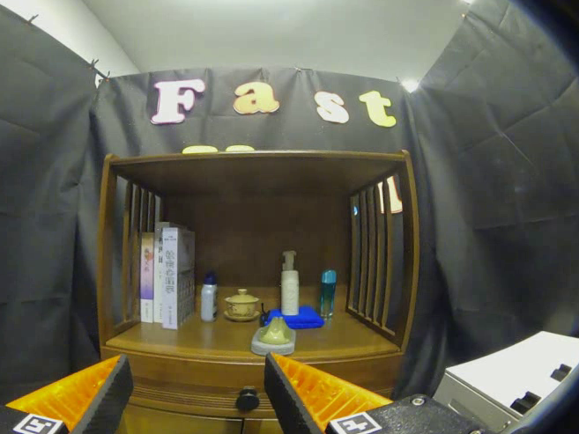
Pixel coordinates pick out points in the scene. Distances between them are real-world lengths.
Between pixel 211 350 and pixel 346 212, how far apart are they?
564 millimetres

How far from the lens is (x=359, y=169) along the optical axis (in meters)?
0.557

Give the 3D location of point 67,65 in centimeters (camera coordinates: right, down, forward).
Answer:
(-100.4, -93.8, 93.5)

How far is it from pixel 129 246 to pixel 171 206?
0.271 m

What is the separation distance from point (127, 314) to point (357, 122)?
146.0cm

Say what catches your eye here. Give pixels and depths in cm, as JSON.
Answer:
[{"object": "small teal bottle", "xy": [326, 292], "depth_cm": 69.3}, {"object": "blue cloth", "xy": [301, 317], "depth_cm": 63.0}, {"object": "countertop", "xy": [173, 341], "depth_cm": 45.3}, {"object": "pump bottle", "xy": [290, 283], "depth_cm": 69.4}, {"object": "dark knob", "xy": [248, 400], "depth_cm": 35.3}, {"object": "wooden cabinet", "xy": [253, 321], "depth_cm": 63.9}]

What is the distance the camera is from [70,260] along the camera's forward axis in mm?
823

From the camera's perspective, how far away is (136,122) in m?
1.188

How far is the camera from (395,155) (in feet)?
1.639

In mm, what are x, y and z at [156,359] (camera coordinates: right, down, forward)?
(-200, 269, 378)

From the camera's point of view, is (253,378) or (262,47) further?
(262,47)

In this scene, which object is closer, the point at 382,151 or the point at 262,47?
the point at 382,151

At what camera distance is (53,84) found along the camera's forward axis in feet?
2.767

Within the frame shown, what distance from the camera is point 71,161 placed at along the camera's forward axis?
936 millimetres

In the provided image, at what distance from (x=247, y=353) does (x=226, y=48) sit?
251.0cm

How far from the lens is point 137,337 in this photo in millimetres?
439

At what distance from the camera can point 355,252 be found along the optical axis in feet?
2.510

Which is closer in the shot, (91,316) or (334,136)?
(91,316)
